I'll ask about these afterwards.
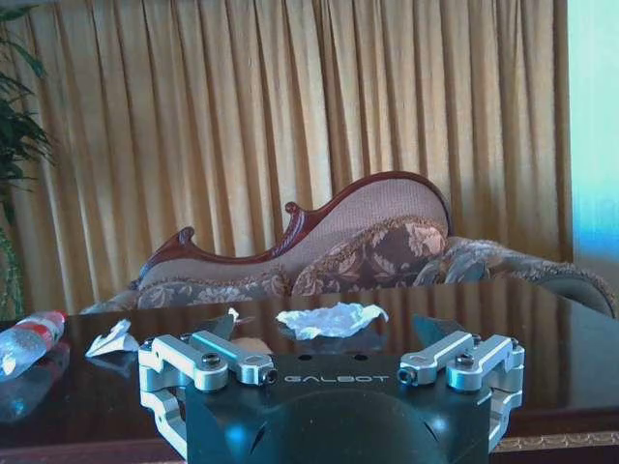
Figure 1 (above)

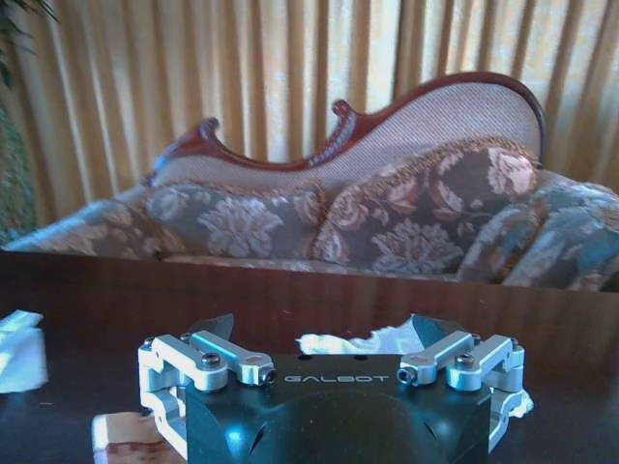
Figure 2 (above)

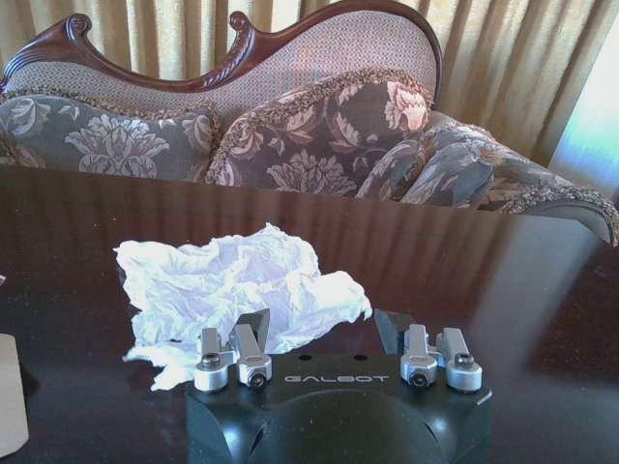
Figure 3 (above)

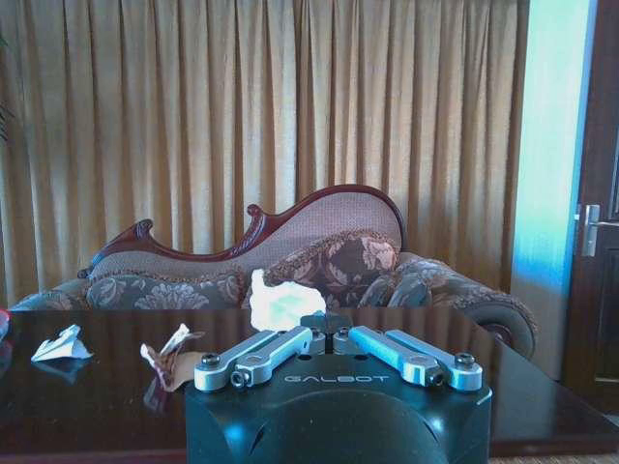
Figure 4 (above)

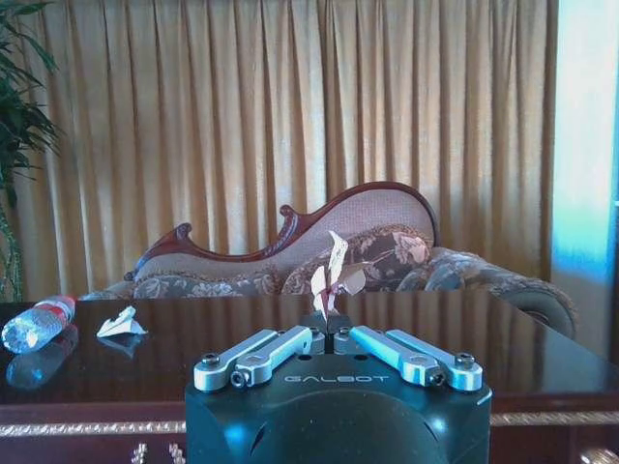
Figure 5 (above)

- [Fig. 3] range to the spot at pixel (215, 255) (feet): 0.9
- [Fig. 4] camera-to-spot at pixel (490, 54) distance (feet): 8.4
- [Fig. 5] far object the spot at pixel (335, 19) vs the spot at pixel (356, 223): spot at pixel (335, 19)
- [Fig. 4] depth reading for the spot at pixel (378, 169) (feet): 8.5
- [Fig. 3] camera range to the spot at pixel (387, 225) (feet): 1.3
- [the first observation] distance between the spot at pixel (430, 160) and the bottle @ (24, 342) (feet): 7.8
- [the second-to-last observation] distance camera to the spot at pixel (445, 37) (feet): 8.3
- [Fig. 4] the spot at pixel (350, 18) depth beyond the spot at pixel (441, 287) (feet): 3.5
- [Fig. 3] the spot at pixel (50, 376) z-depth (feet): 0.6
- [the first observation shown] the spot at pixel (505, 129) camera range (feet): 8.1
